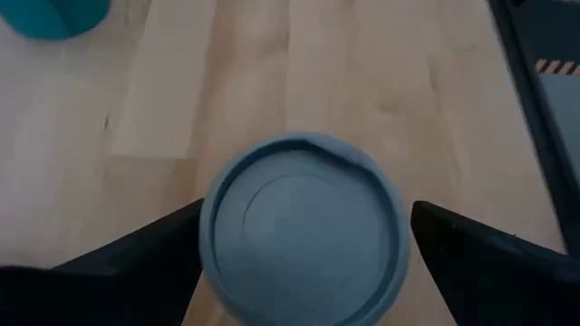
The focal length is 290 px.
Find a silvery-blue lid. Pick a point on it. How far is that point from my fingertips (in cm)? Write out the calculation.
Where the fingertips would meet: pixel (319, 217), depth ≈ 11.0 cm
Silvery-blue lid: pixel (304, 231), depth ≈ 8.9 cm
Ahead = object depth - fingertip depth = 8.9 - 11.0 = -2.1 cm
Right of the fingertips ≈ -0.6 cm
Down from the fingertips ≈ 0.1 cm
Straight-line distance = √(ahead² + right² + down²) = √((-2.1)² + (-0.6)² + 0.1²) = 2.2 cm
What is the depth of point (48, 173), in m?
0.14
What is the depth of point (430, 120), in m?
0.17
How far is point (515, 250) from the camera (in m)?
0.07
